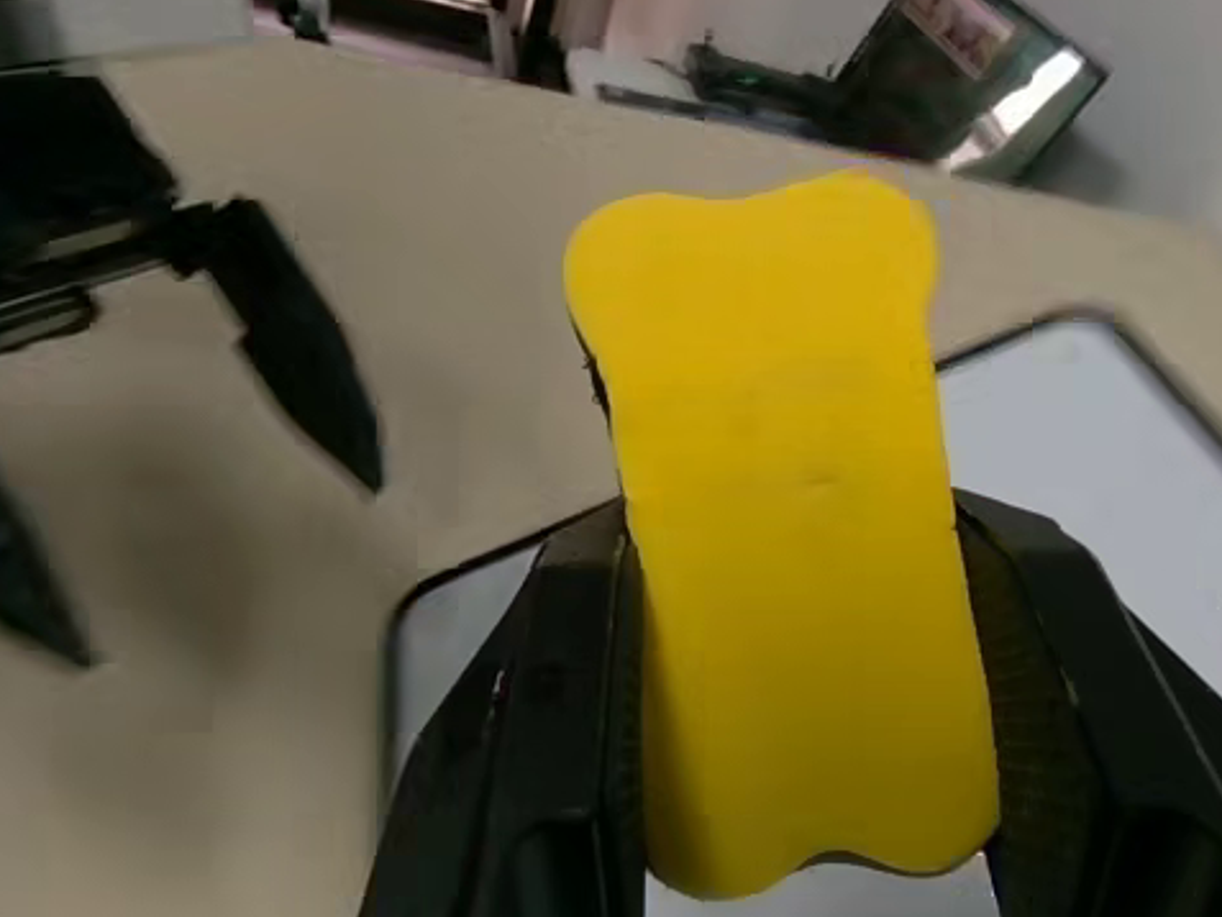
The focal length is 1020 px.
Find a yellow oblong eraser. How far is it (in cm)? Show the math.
Pixel: (751, 329)
Edge pixels: (743, 200), (823, 856)
Size in the image = √((823 − 743)² + (856 − 200)²) = 661 px
Physical size ≈ 5.6 cm
Distance = focal length × physical size / size in the image = 1020 × 5.6 / 661 = 8.6 cm
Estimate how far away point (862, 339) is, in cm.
8.8
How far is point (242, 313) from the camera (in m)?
0.23
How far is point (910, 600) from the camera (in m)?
0.08
